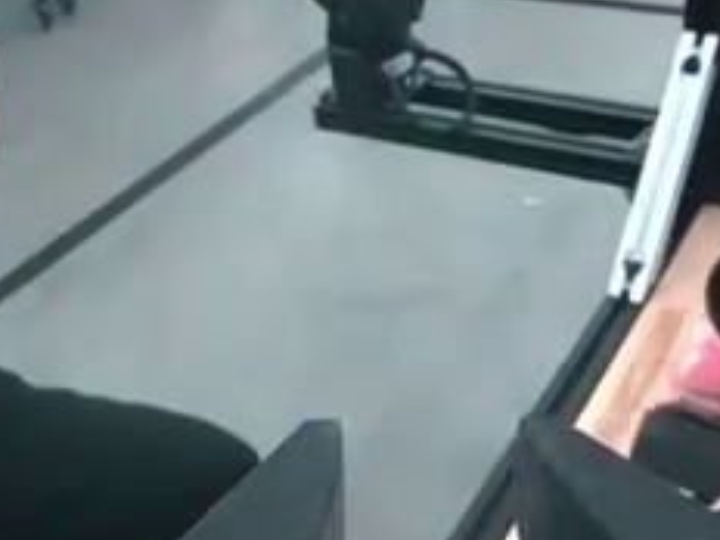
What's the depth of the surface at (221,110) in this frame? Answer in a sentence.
The picture puts the surface at (221,110) at a depth of 2.73 m.
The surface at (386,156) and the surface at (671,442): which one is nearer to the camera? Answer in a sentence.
The nearer to the camera, of the surface at (386,156) and the surface at (671,442), is the surface at (671,442).
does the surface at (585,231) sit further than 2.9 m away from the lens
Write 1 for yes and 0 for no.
0
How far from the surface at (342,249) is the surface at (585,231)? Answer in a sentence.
The 3D distance between the surface at (585,231) and the surface at (342,249) comes to 0.50 m.
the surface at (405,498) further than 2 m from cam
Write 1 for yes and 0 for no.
0
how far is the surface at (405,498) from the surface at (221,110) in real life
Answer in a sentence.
Taking depth into account, the surface at (221,110) and the surface at (405,498) are 1.49 m apart.
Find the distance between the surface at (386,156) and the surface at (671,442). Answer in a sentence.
The actual distance between the surface at (386,156) and the surface at (671,442) is close to 2.16 m.
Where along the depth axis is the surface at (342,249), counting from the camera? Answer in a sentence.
In this image, the depth of the surface at (342,249) is roughly 2.12 m.
